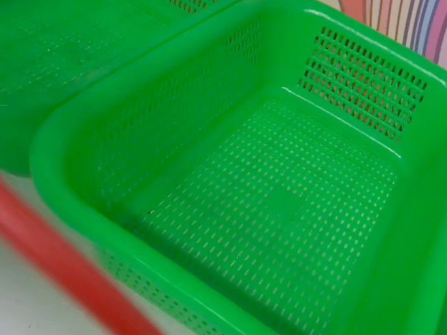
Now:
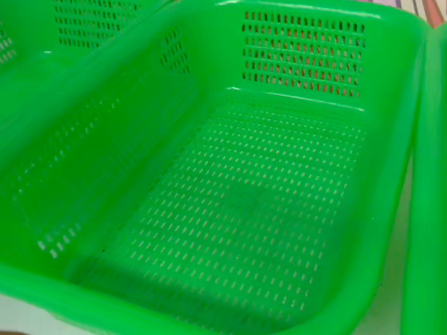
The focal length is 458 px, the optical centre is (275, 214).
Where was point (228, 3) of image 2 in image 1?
[311, 12]
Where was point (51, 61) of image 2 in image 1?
out of view
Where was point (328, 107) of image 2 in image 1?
[368, 141]
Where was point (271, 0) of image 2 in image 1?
[350, 26]
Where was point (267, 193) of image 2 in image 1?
[306, 206]
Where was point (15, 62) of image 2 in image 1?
out of view
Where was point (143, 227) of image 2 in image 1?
[189, 202]
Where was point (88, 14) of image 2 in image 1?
out of view
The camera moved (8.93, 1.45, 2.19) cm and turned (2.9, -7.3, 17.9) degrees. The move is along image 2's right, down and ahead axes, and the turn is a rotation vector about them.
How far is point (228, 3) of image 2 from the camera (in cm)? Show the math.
Same point in image 1: (311, 12)
Lens distortion: small, but non-square pixels can throw off triangulation
Estimated depth ≈ 47.6 cm
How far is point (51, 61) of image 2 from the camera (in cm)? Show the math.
Same point in image 1: out of view, so can't triangulate
Estimated depth ≈ 59.5 cm
